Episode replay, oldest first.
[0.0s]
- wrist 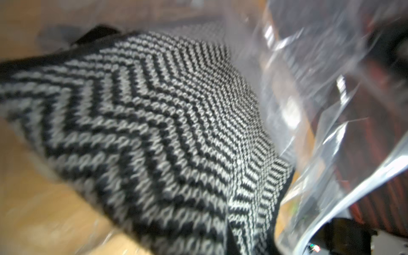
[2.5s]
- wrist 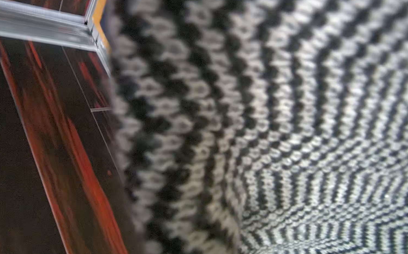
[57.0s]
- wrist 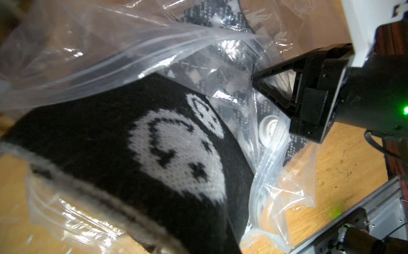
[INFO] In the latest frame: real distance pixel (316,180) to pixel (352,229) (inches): 5
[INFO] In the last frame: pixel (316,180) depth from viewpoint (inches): 14
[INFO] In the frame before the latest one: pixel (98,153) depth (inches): 13
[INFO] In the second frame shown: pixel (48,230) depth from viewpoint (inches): 10
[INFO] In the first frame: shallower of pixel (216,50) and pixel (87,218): pixel (216,50)
